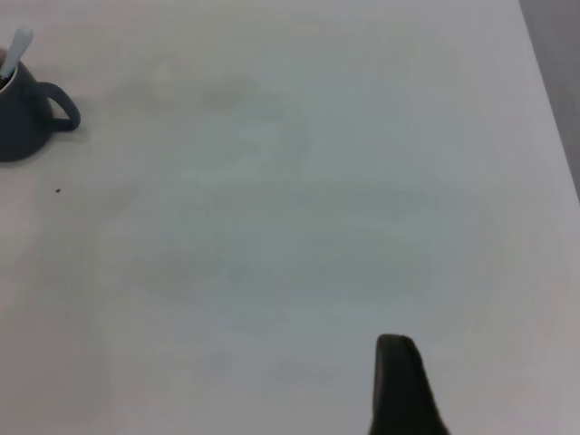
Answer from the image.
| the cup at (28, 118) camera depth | 54 cm. |
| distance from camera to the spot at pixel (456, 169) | 56 cm. |
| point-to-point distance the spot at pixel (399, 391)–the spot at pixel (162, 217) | 46 cm. |
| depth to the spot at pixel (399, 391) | 10 cm. |
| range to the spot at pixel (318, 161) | 57 cm. |
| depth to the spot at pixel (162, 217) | 53 cm. |
